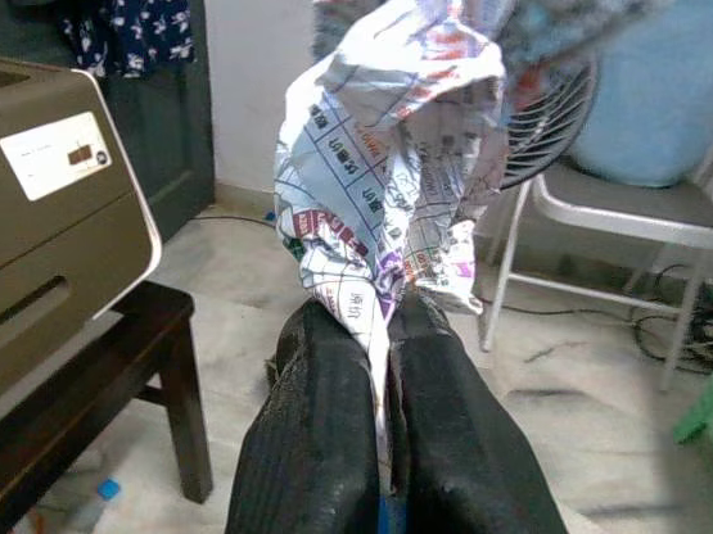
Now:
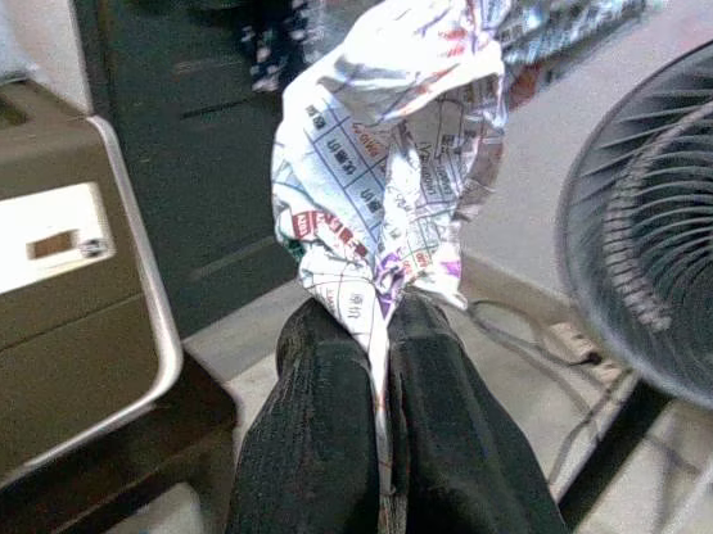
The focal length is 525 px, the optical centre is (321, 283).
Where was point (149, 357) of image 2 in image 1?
[145, 239]
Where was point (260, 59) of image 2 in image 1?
[85, 48]
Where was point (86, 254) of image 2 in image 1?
[99, 162]
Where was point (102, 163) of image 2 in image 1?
[94, 98]
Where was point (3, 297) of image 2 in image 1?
[61, 191]
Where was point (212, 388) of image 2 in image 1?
[166, 288]
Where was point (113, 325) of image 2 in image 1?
[122, 214]
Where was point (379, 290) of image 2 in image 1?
moved
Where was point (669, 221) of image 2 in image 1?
hidden
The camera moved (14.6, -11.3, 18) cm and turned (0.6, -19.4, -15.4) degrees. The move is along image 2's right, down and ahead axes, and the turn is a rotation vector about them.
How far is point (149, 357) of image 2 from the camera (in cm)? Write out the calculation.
In image 1: (145, 239)
Lens distortion: small
With the camera's turn undone = (145, 239) rotated by (-0.6, 19.4, 15.4) degrees = (343, 227)
Disparity in x = 343 - 149 = 194 px
Pixels from centre = 343 - 321 = 22 px
Depth = (focal length * move right - pixels from centre * move ahead) / disparity = (525 * 14.6 - 22 * 18) / 194 = (7665 - 396) / 194 = 7269 / 194 = 37.5 cm
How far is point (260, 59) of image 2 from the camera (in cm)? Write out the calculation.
In image 1: (85, 48)
Lens distortion: small
With the camera's turn undone = (85, 48) rotated by (-0.6, 19.4, 15.4) degrees = (339, 42)
Disparity in x = 339 - 260 = 79 px
Pixels from centre = 339 - 321 = 18 px
Depth = (focal length * move right - pixels from centre * move ahead) / disparity = (525 * 14.6 - 18 * 18) / 79 = (7665 - 324) / 79 = 7341 / 79 = 92.9 cm
